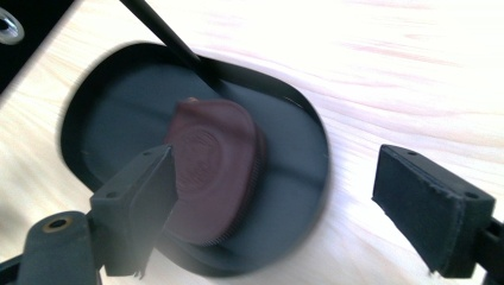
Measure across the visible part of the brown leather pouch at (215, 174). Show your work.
Physical span ≈ 10.7 cm
Endpoints: (215, 100), (215, 242)
Span in the image = 242 - 100 = 142 px
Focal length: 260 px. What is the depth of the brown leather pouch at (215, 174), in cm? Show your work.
Distance = focal length × physical span / span in the image = 260 × 10.7 / 142 = 19.6 cm
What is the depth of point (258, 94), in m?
0.23
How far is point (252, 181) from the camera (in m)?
0.19
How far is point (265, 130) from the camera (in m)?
0.21
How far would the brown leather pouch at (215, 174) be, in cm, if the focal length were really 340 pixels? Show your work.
Distance = focal length × physical span / span in the image = 340 × 10.7 / 142 = 25.6 cm
